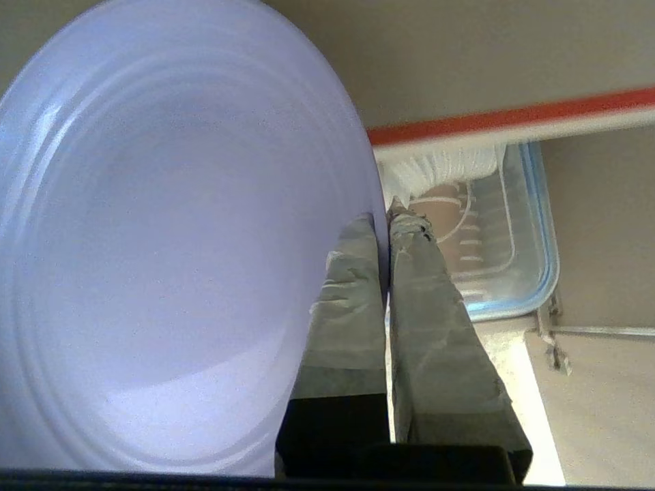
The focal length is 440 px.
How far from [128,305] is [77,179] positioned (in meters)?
0.061

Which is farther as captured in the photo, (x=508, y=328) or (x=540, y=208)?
(x=508, y=328)

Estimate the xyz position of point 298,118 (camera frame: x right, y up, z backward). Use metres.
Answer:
(-0.010, 0.045, -0.156)

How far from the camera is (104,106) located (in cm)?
19.0

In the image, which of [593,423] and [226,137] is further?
[593,423]

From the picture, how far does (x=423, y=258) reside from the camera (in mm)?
107

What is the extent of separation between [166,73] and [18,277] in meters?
0.112

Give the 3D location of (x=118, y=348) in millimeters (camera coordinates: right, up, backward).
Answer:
(-91, -45, -194)

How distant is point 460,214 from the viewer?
1.403ft

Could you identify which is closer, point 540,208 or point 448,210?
point 540,208

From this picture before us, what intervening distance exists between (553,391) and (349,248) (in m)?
0.496

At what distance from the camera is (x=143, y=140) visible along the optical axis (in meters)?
0.191

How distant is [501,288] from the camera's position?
1.187ft

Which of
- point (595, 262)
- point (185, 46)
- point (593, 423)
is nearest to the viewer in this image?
point (185, 46)

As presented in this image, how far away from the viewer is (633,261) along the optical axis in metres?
0.286

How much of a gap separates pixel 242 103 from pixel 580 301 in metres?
0.351

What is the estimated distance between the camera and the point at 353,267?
0.358 feet

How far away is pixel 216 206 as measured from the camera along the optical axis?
18.0cm

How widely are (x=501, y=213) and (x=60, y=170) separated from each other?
34.8cm

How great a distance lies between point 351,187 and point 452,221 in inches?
11.89

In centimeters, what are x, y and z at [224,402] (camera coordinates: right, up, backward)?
(-4.1, -6.2, -17.5)

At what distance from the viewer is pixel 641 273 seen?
0.280 meters

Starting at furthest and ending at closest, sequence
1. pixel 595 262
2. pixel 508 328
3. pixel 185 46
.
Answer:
1. pixel 508 328
2. pixel 595 262
3. pixel 185 46
